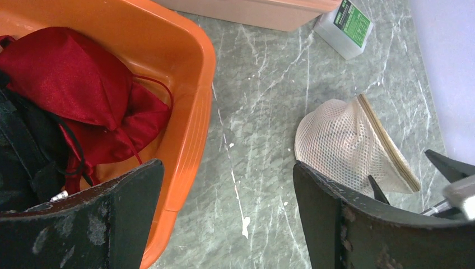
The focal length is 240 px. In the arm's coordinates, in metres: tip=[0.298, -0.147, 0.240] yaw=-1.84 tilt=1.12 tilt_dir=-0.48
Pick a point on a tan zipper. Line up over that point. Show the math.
Tan zipper: at (404, 172)
Going straight down, the gripper lands at: (186, 170)
Offset right in the picture ≈ 0.275 m
Offset up in the picture ≈ 0.004 m
Picture right, in the arm's axes = (cos(yaw), sin(yaw)) = (cos(-1.84), sin(-1.84)) = (-0.266, -0.964)
Picture up, in the arm's axes = (-sin(yaw), cos(yaw)) = (0.964, -0.266)
Move = offset right × picture right + offset up × picture up = 0.275 × (-0.266, -0.964) + 0.004 × (0.964, -0.266) = (-0.069, -0.266) m
Target = tip + move = (0.298, -0.147) + (-0.069, -0.266) = (0.229, -0.413) m
Distance to move = √((-0.069)² + (-0.266)²) = 0.275 m
Lined up before moving (within 0.02 m)? 0.275 ≥ 0.02, so no
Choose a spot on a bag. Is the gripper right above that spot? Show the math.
Bag: at (79, 84)
Going straight down, the gripper lands at: (186, 170)
Offset right in the picture ≈ -0.114 m
Offset up in the picture ≈ 0.091 m
Picture right, in the arm's axes = (cos(yaw), sin(yaw)) = (cos(-1.84), sin(-1.84)) = (-0.266, -0.964)
Picture up, in the arm's axes = (-sin(yaw), cos(yaw)) = (0.964, -0.266)
Move = offset right × picture right + offset up × picture up = -0.114 × (-0.266, -0.964) + 0.091 × (0.964, -0.266) = (0.118, 0.086) m
Target = tip + move = (0.298, -0.147) + (0.118, 0.086) = (0.416, -0.061) m
Distance to move = √(0.118² + 0.086²) = 0.146 m
Lined up (within 0.02 m)? 0.146 ≥ 0.02, so no
